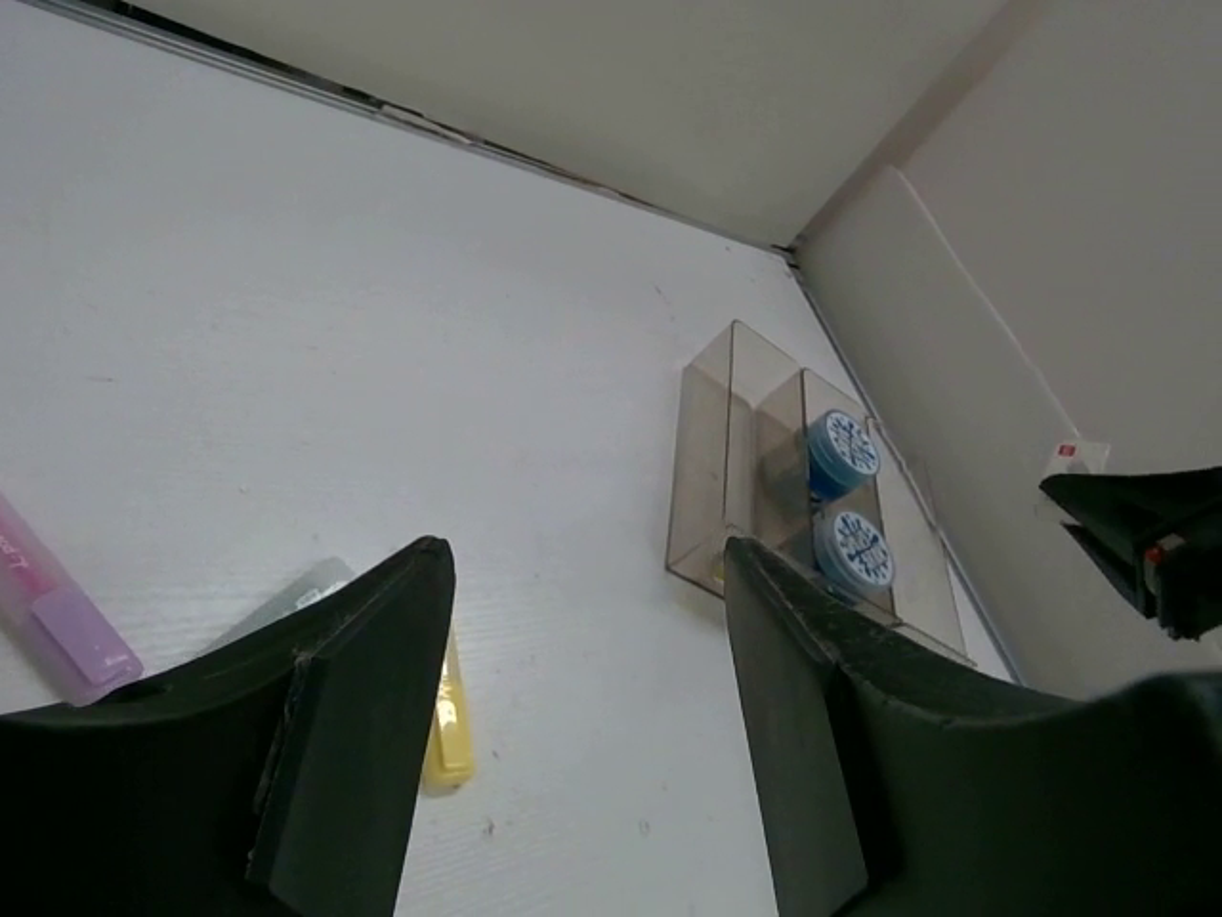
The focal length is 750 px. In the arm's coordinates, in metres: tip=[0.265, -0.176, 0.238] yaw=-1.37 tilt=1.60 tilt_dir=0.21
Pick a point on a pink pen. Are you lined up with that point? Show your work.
Pink pen: at (56, 608)
Spot straight below the gripper: (279, 827)
Error right in the picture ~ -0.103 m
Error up in the picture ~ 0.059 m
Picture right, in the arm's axes = (cos(yaw), sin(yaw)) = (cos(-1.37), sin(-1.37)) = (0.199, -0.980)
Picture up, in the arm's axes = (-sin(yaw), cos(yaw)) = (0.980, 0.199)
Move = error right * picture right + error up * picture up = -0.103 * (0.199, -0.980) + 0.059 * (0.980, 0.199) = (0.037, 0.113) m
New position = tip + move = (0.265, -0.176) + (0.037, 0.113) = (0.302, -0.063) m
Length of the move = sqrt(0.037**2 + 0.113**2) = 0.119 m
Lined up (within 0.02 m)? 0.119 >= 0.02, so no
